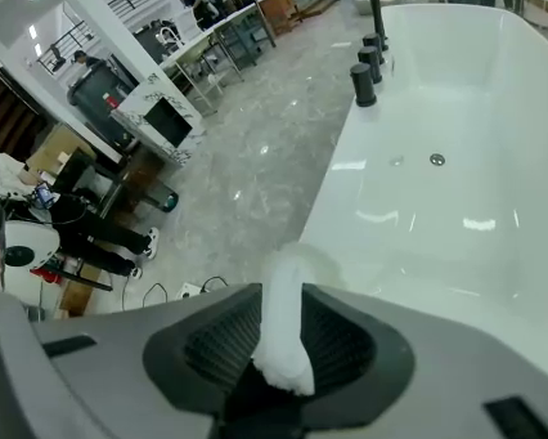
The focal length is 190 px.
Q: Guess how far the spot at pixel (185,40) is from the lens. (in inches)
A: Approximately 73.3 in
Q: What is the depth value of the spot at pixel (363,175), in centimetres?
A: Approximately 30.6 cm
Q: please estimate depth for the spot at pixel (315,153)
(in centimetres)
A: Approximately 110.8 cm
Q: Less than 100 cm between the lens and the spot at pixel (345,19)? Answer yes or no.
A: No
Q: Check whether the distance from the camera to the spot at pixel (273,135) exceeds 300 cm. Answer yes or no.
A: No
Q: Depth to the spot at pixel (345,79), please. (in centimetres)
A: Approximately 129.7 cm
